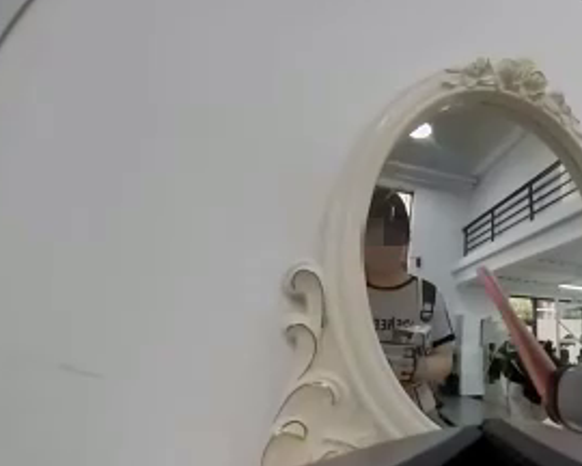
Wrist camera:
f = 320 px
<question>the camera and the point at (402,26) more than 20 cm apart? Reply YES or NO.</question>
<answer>YES</answer>
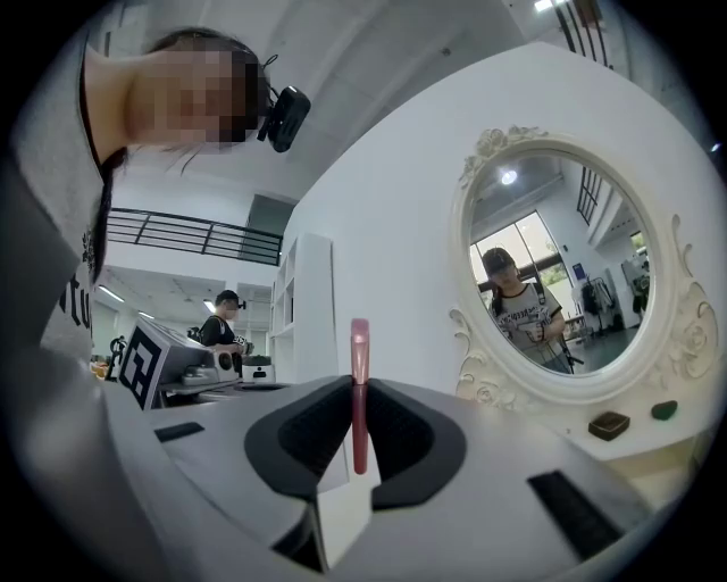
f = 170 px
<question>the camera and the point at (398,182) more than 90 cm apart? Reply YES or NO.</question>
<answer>NO</answer>
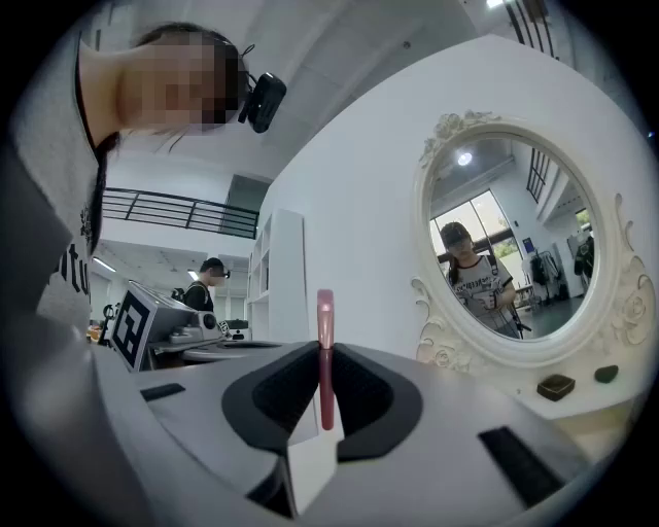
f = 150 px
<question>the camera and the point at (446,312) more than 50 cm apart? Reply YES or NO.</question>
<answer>NO</answer>
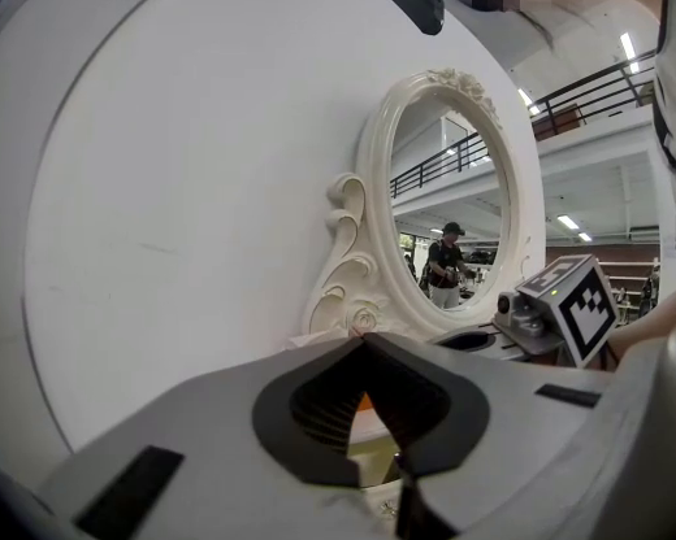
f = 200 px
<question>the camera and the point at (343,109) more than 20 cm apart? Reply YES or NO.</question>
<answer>YES</answer>
